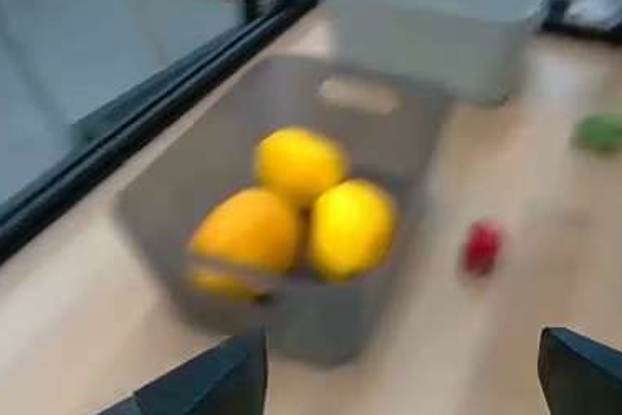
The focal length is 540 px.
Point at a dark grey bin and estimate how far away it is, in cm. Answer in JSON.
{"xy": [316, 318], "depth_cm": 26.1}
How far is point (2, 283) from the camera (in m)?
0.339
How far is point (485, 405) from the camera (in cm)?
28.6
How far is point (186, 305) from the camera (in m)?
0.296
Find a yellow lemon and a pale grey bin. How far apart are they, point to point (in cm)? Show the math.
Yellow lemon: pixel (354, 210), depth ≈ 31.0 cm
Pale grey bin: pixel (439, 25), depth ≈ 44.4 cm
Gap in the image plane ≈ 18.3 cm
Depth gap = 44.4 - 31.0 = 13.4 cm
Straight-line distance = √(gap in the image plane² + depth gap²) = √(18.3² + 13.4²) = 22.7 cm
